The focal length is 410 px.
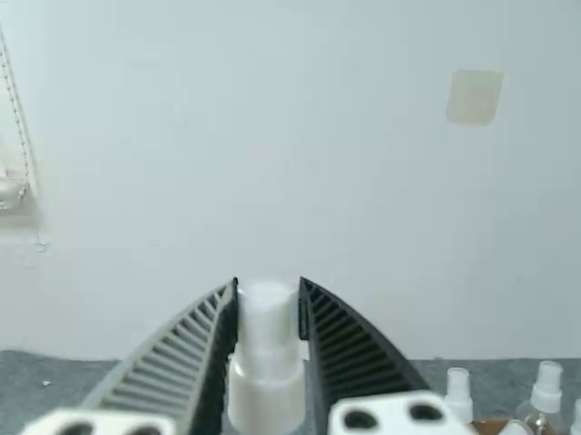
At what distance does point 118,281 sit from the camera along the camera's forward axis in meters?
0.68

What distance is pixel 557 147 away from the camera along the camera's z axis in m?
0.61

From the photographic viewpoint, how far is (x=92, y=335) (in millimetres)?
716

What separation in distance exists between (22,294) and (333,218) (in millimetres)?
528

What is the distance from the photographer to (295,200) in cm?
63.7

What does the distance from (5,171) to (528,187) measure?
78.5cm

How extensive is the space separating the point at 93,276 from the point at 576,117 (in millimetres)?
776

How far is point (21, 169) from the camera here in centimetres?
60.6

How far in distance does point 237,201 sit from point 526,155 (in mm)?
439

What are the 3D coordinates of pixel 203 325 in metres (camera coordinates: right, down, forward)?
(-0.022, 0.026, 0.104)

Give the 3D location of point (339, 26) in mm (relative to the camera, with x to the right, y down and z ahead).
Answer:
(66, -263, 554)

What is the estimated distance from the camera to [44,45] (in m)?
0.55

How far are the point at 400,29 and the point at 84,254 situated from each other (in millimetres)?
578

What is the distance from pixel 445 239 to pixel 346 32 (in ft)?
1.15

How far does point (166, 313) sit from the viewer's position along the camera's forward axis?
705mm

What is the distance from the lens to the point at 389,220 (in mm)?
649

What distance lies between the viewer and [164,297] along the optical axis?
0.70 metres

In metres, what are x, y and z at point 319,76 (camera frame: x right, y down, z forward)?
(0.041, -0.204, 0.576)
